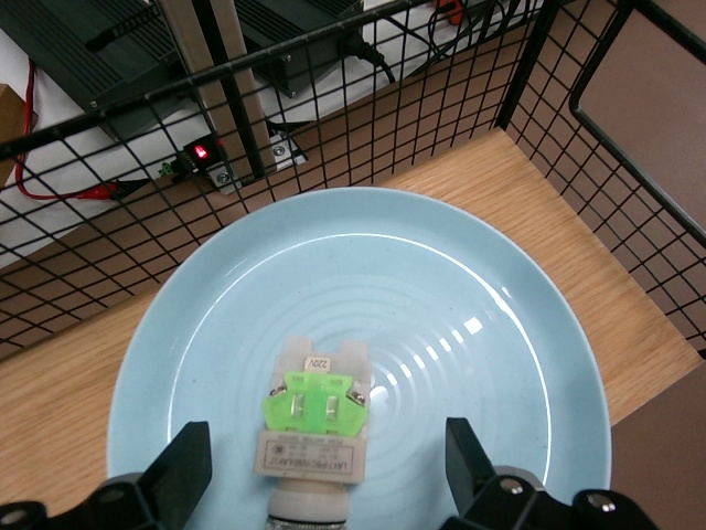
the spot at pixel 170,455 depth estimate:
0.126 metres
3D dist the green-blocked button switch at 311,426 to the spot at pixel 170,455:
0.045 metres
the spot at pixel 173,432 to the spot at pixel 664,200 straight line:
0.222 metres
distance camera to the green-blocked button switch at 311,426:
0.148 metres
